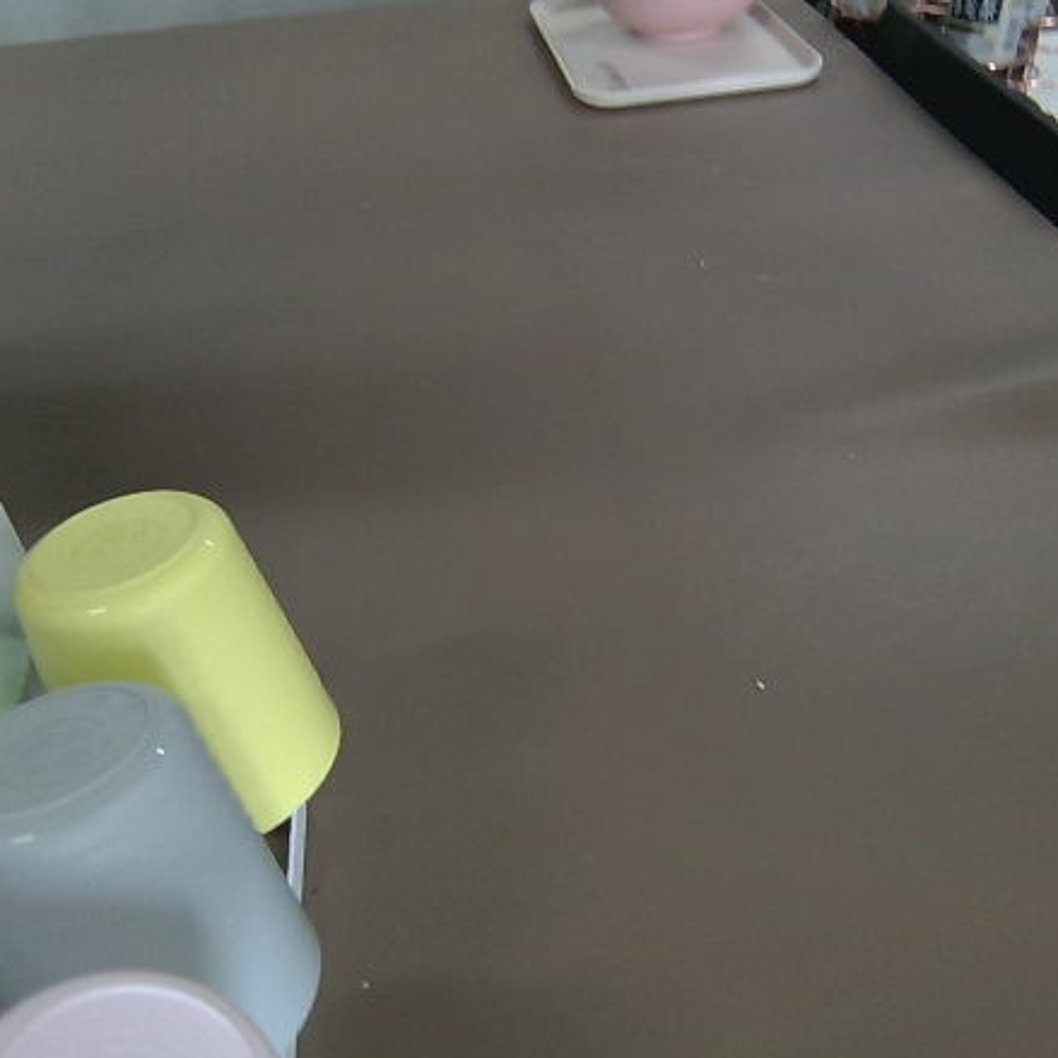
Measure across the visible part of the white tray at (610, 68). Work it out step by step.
Physical span ≈ 24.0 cm
Edges: (550, 49), (813, 49)
Span in the image = 813 - 550 = 263 px
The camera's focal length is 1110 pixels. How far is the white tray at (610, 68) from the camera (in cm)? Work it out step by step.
Depth = focal length × physical span / span in the image = 1110 × 24.0 / 263 = 101.3 cm
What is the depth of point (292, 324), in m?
0.69
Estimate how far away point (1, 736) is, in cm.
24.7
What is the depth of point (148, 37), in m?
1.18
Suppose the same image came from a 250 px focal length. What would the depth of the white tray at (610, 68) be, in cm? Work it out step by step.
Depth = focal length × physical span / span in the image = 250 × 24.0 / 263 = 22.8 cm
